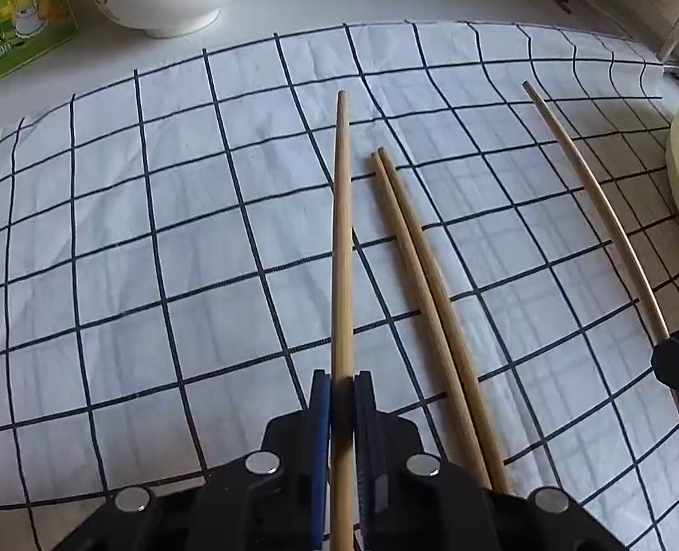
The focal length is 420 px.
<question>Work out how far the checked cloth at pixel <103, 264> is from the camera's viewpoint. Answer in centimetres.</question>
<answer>Approx. 18.5 centimetres.</answer>
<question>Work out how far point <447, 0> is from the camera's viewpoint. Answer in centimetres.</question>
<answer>Approx. 33.1 centimetres.</answer>
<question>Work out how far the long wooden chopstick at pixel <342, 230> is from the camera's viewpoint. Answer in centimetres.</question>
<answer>Approx. 14.9 centimetres.</answer>
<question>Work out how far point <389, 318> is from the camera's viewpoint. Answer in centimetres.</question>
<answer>Approx. 18.3 centimetres.</answer>
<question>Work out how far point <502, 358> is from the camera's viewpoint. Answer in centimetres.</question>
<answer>Approx. 17.9 centimetres.</answer>
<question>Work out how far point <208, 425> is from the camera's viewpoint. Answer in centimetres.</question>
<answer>Approx. 15.7 centimetres.</answer>
